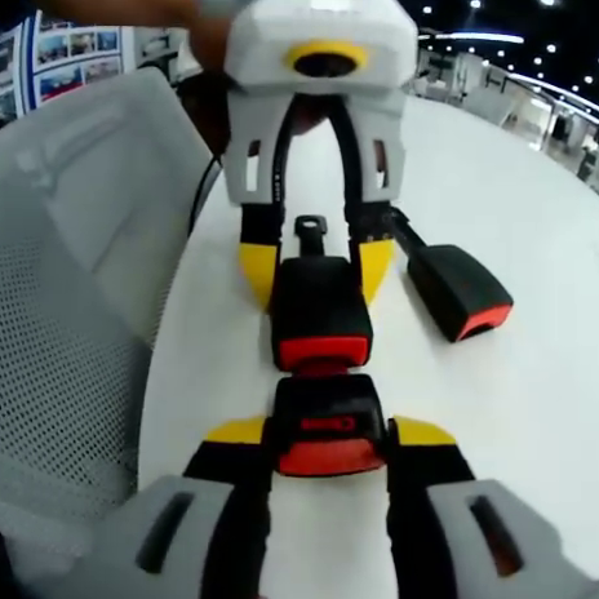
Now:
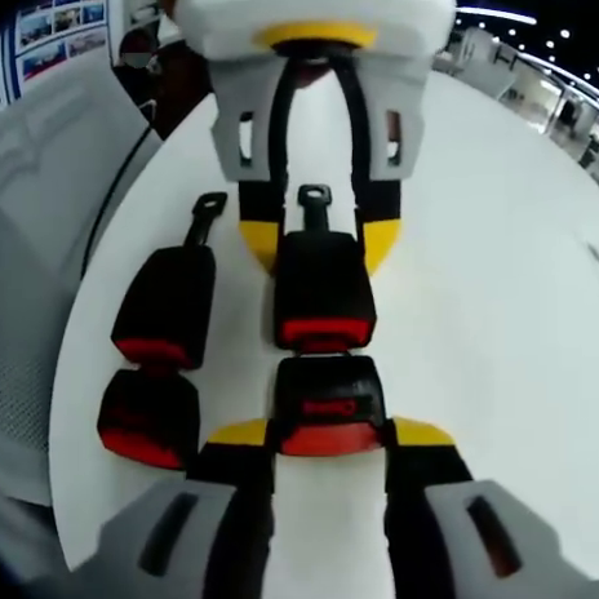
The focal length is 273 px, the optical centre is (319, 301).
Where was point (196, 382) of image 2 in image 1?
hidden
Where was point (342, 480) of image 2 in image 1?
[494, 452]
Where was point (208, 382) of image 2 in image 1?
hidden
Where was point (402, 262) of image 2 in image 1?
hidden
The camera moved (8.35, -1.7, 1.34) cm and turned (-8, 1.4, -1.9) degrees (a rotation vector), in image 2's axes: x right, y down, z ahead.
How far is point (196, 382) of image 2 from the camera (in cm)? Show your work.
Same point in image 1: hidden, so can't triangulate
Depth ~ 13.7 cm
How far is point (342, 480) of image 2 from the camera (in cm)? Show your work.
Same point in image 1: (494, 452)
Lens distortion: too large to triangulate
Depth ~ 11.6 cm
